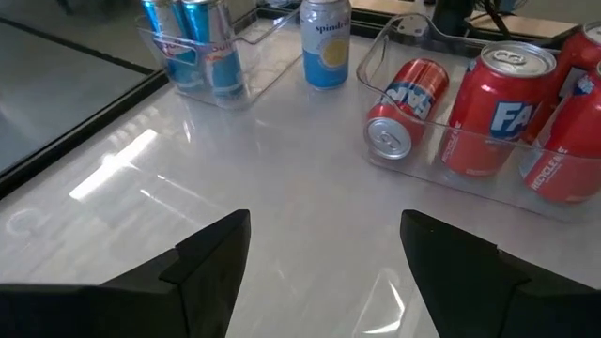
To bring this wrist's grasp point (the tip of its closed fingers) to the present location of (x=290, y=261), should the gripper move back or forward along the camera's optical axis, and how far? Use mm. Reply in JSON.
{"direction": "forward", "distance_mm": 175}

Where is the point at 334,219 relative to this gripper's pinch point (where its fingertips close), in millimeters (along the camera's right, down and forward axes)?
(22, 29, 201)

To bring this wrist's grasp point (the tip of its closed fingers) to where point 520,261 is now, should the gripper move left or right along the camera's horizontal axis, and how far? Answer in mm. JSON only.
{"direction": "right", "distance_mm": 40}

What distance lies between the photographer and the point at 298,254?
28.9 centimetres

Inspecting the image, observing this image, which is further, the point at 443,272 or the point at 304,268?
the point at 304,268

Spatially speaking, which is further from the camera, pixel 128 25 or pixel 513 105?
pixel 128 25

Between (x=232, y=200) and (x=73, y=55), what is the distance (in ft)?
10.690

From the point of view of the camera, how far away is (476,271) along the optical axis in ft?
0.223

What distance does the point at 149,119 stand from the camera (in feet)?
1.436

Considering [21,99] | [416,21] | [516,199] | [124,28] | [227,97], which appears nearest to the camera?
[516,199]

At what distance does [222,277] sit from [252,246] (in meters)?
0.225

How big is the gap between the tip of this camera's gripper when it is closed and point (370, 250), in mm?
192

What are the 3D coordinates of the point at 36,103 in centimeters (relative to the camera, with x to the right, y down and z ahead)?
(-199.4, -51.0, 224.9)

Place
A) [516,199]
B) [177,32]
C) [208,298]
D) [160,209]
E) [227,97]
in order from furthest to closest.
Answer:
[227,97] > [177,32] > [160,209] > [516,199] > [208,298]

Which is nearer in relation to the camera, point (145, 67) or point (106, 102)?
point (106, 102)

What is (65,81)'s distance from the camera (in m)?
2.429

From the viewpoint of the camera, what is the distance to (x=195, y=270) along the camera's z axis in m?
0.065

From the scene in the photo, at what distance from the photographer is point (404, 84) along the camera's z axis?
33.2cm

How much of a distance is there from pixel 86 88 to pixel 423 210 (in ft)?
9.153

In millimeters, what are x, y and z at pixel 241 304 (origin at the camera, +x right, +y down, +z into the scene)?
(-53, 115, 262)

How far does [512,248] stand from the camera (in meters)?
0.277

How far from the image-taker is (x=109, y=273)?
28.9cm

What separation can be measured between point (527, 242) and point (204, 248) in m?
0.313

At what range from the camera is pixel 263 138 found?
396 mm

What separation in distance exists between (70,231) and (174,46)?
24.9cm

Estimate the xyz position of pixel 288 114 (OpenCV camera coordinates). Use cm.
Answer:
(-2.0, -8.1, 42.4)

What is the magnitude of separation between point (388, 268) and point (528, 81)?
0.624 ft
